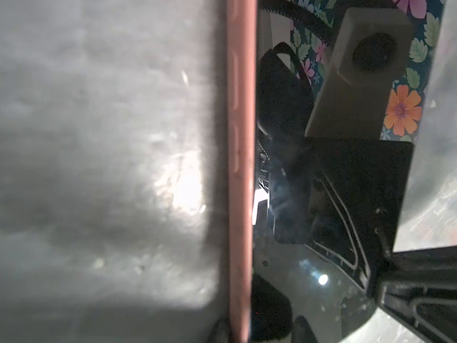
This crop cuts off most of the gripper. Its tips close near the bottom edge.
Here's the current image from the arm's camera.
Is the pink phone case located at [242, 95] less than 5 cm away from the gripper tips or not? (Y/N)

N.

